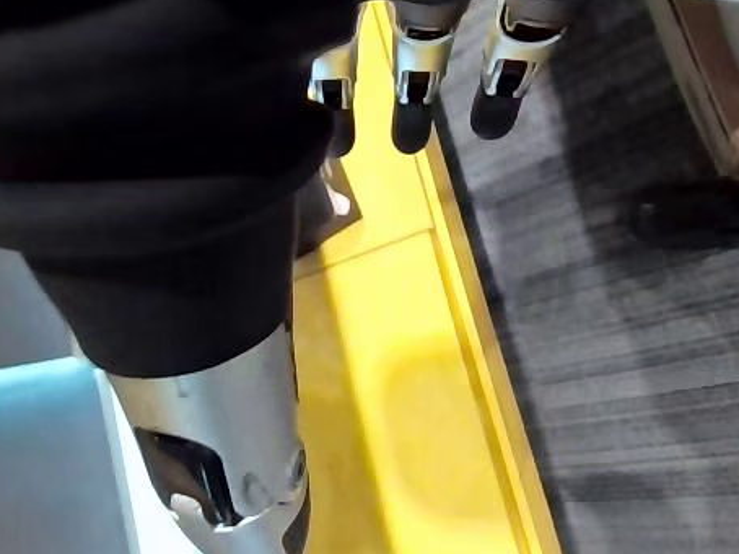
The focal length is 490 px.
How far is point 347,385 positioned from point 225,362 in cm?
43.1

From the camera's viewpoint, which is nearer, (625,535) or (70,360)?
(625,535)

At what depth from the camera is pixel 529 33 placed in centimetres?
12.8

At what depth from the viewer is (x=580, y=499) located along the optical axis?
60.2 centimetres

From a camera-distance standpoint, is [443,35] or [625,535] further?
[625,535]

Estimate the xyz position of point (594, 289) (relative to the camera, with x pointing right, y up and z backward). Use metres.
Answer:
(0.259, -0.013, -0.589)

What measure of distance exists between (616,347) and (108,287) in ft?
2.005

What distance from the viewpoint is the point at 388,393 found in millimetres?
470

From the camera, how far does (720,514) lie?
1.765 ft

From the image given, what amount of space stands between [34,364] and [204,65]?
101.3 centimetres

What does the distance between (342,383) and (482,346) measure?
0.143m

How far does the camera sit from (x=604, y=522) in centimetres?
59.0

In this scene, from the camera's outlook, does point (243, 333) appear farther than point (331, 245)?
No

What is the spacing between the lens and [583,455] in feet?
1.968

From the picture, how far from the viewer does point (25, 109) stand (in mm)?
45

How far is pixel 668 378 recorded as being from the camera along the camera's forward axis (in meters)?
0.556

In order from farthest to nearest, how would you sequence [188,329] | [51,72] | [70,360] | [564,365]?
[70,360] > [564,365] > [188,329] > [51,72]

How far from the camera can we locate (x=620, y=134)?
1.879 ft

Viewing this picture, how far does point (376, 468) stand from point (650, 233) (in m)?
0.387

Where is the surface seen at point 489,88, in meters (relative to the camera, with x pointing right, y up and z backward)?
(0.039, 0.061, -0.161)

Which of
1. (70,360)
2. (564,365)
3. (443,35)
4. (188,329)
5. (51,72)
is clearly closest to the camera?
(51,72)

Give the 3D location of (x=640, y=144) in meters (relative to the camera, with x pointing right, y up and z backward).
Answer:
(0.299, 0.148, -0.563)
